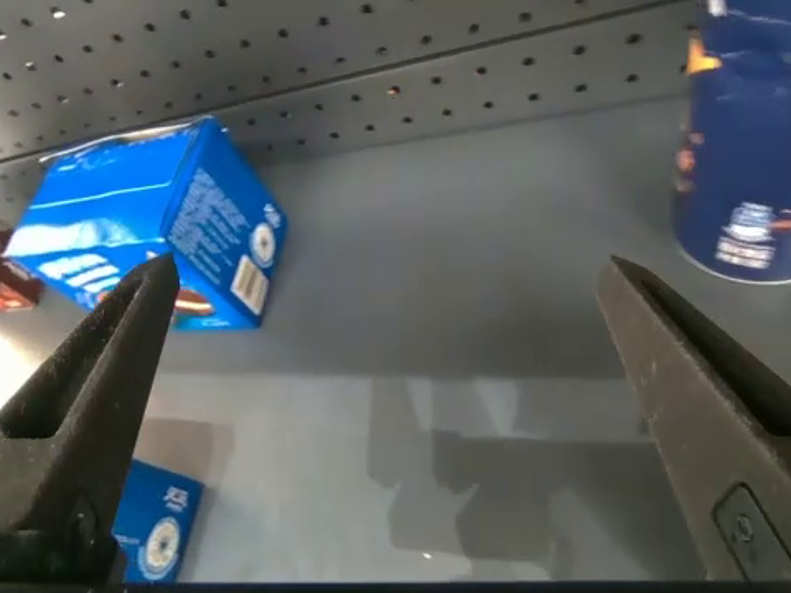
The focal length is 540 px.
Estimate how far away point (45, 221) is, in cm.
28.1
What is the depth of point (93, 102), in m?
0.36
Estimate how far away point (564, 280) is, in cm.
26.4
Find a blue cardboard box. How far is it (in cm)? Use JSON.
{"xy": [152, 191], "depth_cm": 25.3}
